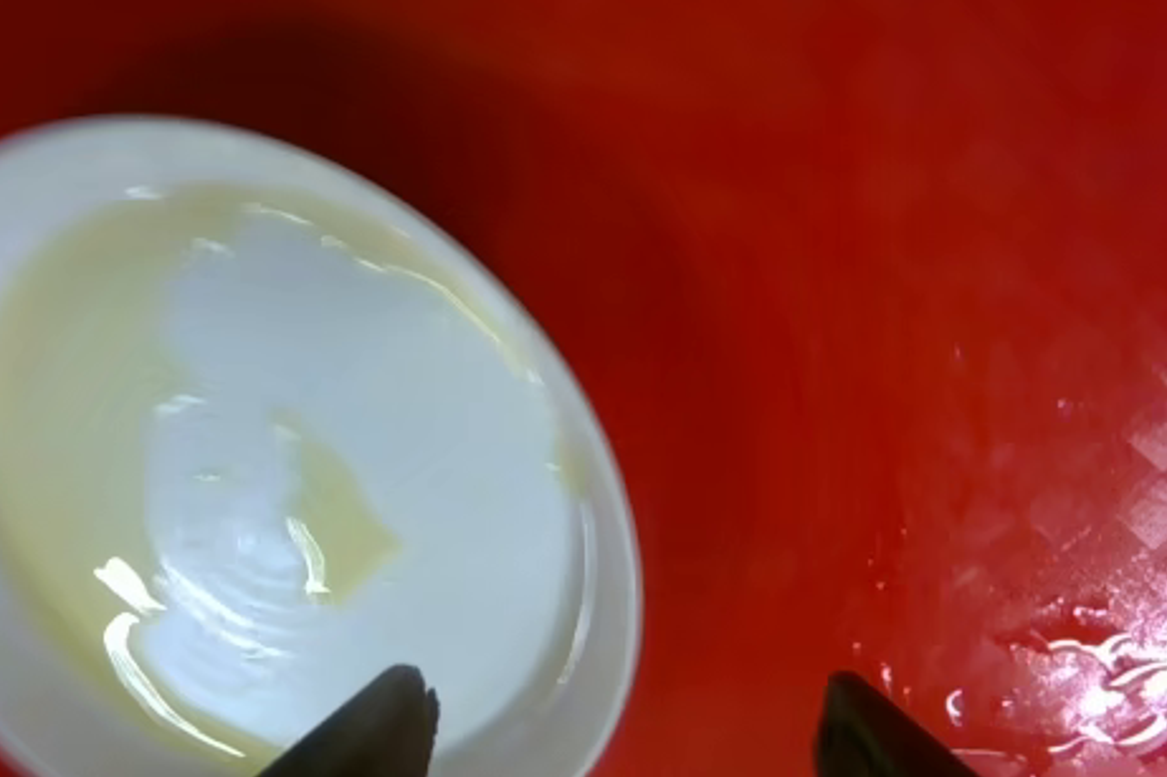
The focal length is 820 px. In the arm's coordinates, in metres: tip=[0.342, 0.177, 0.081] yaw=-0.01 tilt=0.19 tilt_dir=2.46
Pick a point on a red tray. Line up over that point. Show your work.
Red tray: at (955, 231)
Going straight down, the gripper lands at: (680, 446)
Error right in the image ~ 0.051 m
Error up in the image ~ 0.047 m
Image right, in the arm's axes = (cos(yaw), sin(yaw)) = (cos(-0.01), sin(-0.01)) = (1.000, -0.010)
Image up, in the arm's axes = (-sin(yaw), cos(yaw)) = (0.010, 1.000)
Move = error right * image right + error up * image up = 0.051 * (1.000, -0.010) + 0.047 * (0.010, 1.000) = (0.051, 0.046) m
Goal = tip + move = (0.342, 0.177) + (0.051, 0.046) = (0.393, 0.223) m
Length of the move = sqrt(0.051**2 + 0.046**2) = 0.069 m
Lined up before the move (within 0.02 m)? 0.069 >= 0.02, so no
